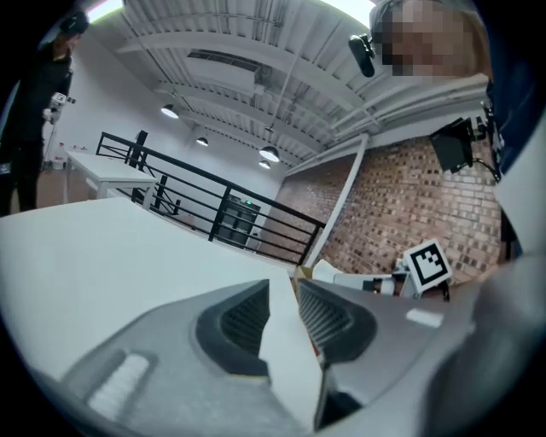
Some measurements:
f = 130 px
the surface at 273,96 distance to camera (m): 1.70
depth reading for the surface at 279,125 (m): 2.67
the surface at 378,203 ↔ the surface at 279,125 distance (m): 2.72
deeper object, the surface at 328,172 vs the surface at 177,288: surface at 328,172
